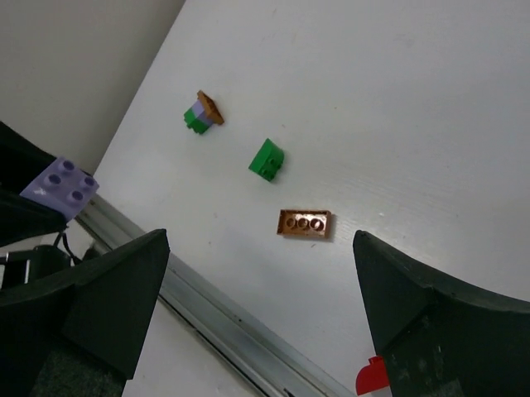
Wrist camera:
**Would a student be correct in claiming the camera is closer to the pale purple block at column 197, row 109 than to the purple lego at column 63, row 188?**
No

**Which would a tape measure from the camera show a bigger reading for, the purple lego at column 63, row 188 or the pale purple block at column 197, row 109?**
The pale purple block

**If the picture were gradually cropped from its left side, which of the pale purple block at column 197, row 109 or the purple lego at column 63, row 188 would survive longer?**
The pale purple block

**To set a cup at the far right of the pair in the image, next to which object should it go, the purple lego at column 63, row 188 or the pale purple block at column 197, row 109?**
The pale purple block

